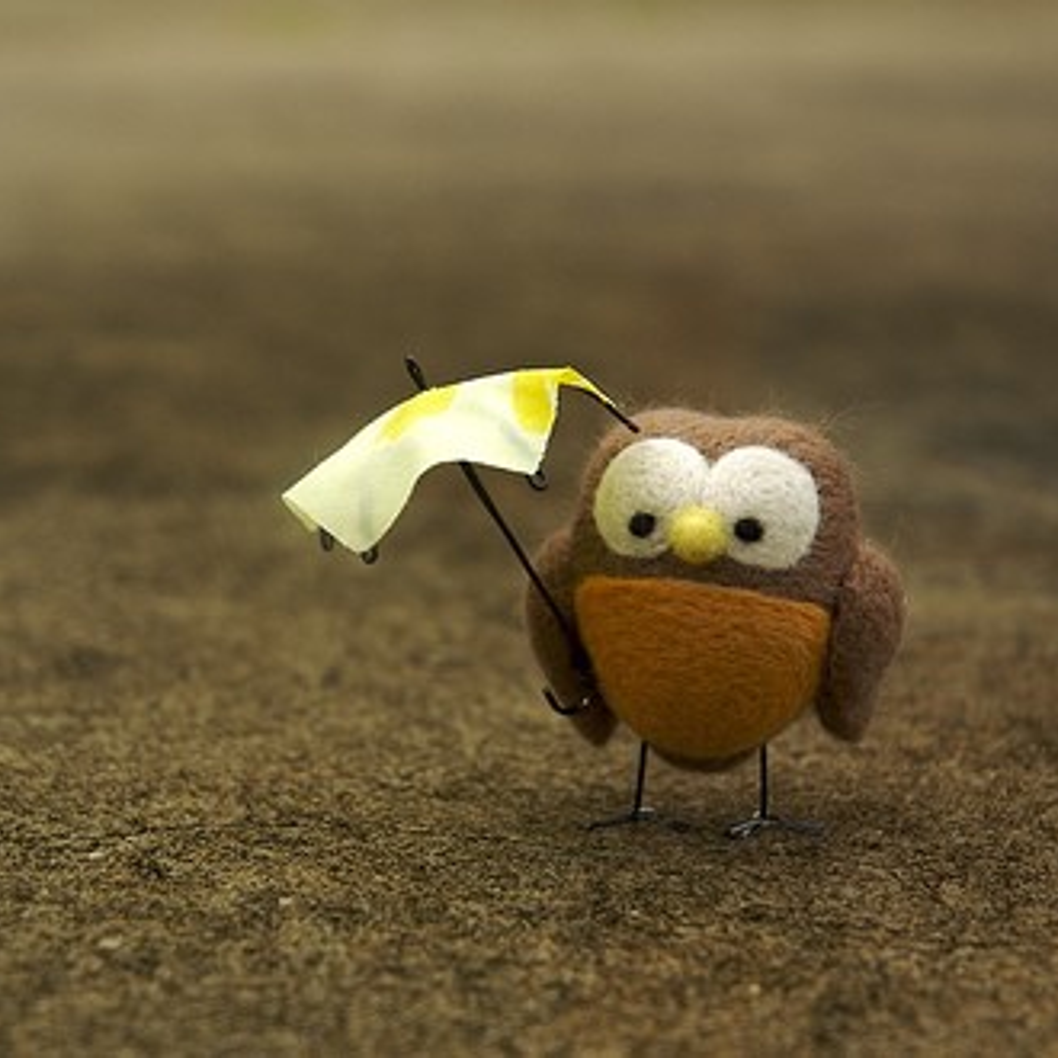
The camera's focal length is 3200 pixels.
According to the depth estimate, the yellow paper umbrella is 579 mm from the camera.
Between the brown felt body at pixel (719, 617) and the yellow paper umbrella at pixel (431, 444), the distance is 66 mm.
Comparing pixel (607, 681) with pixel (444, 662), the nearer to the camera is pixel (607, 681).
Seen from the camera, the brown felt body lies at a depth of 599 mm.
